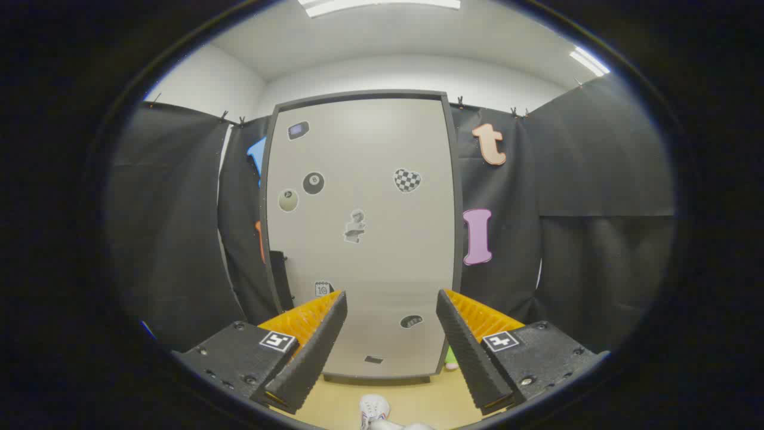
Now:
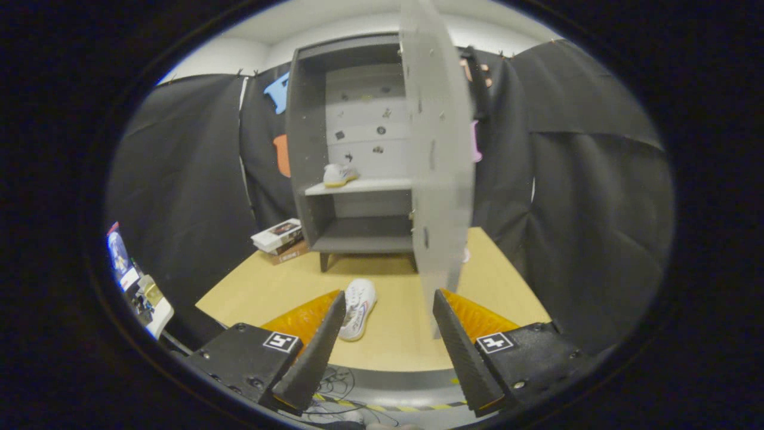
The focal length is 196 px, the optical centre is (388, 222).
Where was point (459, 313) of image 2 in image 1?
on the gripper
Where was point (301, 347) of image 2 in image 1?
on the gripper
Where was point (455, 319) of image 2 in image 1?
on the gripper
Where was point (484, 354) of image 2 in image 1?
on the gripper
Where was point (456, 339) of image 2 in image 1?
on the gripper
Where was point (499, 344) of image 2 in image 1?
on the gripper
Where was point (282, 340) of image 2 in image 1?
on the gripper
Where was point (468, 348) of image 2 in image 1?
on the gripper
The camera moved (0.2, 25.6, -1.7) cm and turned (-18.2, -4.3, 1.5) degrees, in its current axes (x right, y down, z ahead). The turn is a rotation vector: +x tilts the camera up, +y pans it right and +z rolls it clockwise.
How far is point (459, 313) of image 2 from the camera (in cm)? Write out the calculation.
Match in image 1: it moves with the camera, so can't triangulate
Depth ≈ 10.7 cm
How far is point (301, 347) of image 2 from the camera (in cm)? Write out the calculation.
Match in image 1: it moves with the camera, so can't triangulate
Depth ≈ 6.9 cm
